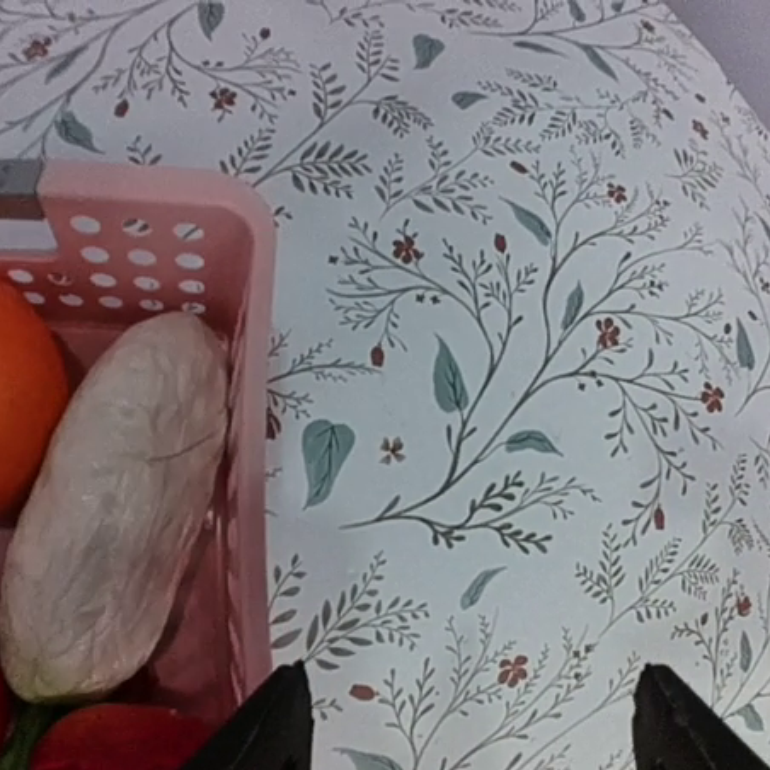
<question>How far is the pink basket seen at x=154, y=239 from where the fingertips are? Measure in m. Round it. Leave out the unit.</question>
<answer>0.14</answer>
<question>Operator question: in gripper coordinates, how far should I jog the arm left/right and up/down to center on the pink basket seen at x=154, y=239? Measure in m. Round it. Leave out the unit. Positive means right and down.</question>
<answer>(-0.09, -0.07)</answer>
